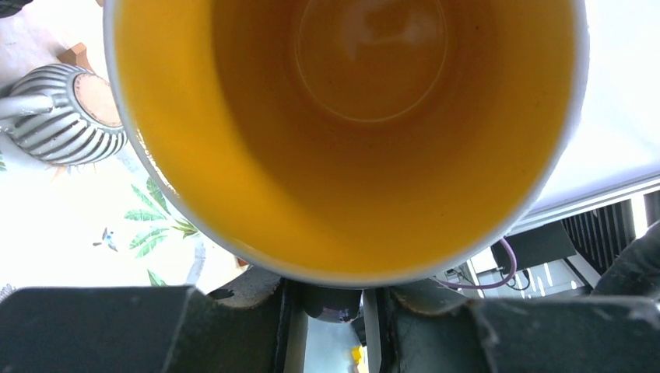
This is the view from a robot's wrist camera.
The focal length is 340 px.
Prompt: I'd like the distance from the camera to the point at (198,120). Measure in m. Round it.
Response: 0.09 meters

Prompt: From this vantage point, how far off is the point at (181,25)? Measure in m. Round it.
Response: 0.09 meters

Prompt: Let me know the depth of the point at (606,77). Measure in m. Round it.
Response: 0.73 meters

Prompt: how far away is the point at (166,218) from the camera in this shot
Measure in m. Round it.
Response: 0.48 meters

